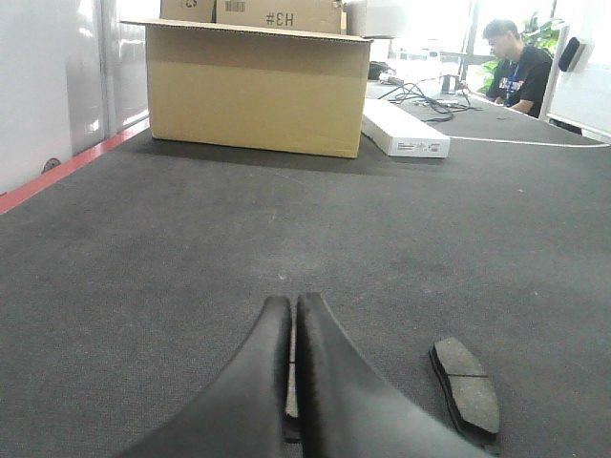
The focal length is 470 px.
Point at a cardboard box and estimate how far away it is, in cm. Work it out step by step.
Pixel: (230, 85)
Endpoints: (148, 77), (364, 98)
Span in the image = √((364 − 148)² + (98 − 77)²) = 217 px
Real span ≈ 45.4 cm
Distance from the camera = focal length × real span / span in the image = 470 × 45.4 / 217 = 98.3 cm
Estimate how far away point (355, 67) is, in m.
0.949
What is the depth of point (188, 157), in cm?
93.8
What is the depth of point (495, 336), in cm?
43.9
